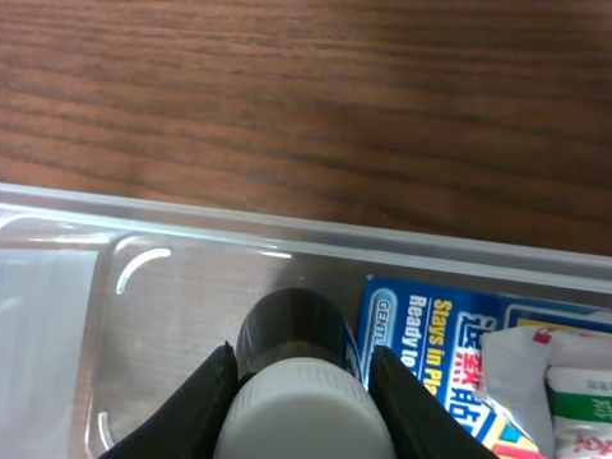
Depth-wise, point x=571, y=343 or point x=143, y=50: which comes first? point x=571, y=343
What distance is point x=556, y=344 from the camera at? 104 mm
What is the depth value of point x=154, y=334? 186 mm
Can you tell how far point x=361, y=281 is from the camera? 176 mm
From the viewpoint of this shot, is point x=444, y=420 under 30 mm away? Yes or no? no
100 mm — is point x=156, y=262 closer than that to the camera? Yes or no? no
